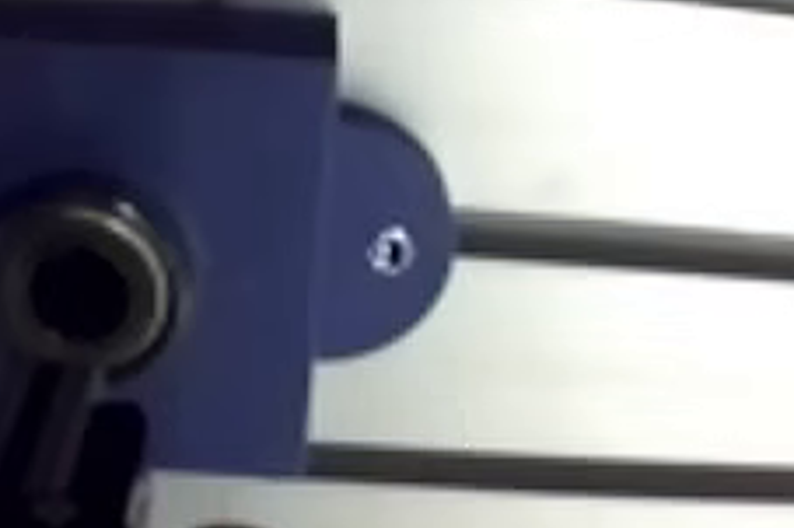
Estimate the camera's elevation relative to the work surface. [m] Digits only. 0.213
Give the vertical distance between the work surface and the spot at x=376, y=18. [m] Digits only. 0.000
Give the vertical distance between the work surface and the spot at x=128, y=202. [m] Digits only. 0.028
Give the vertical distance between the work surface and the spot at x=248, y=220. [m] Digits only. 0.025
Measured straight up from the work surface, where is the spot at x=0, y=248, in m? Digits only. 0.031
